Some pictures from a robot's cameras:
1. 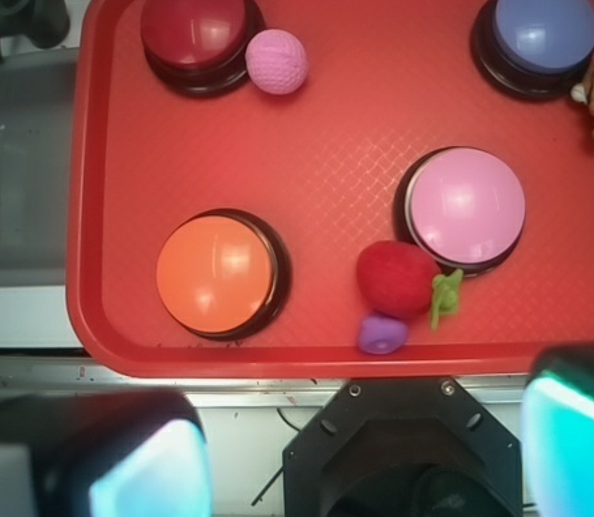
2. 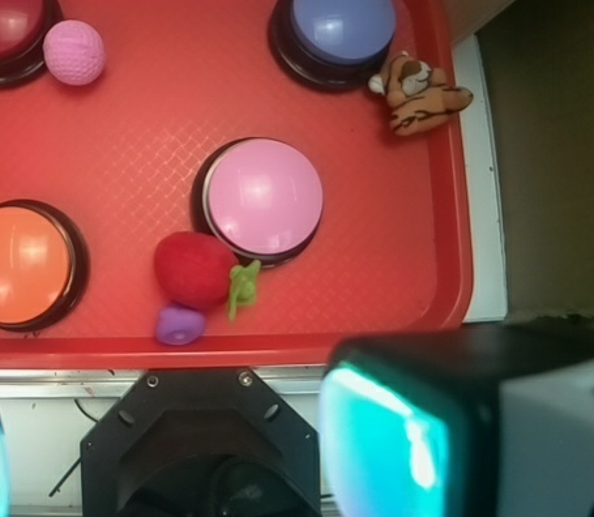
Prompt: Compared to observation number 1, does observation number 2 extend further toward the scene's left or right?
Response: Right.

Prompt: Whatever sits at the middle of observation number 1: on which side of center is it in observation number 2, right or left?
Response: Left.

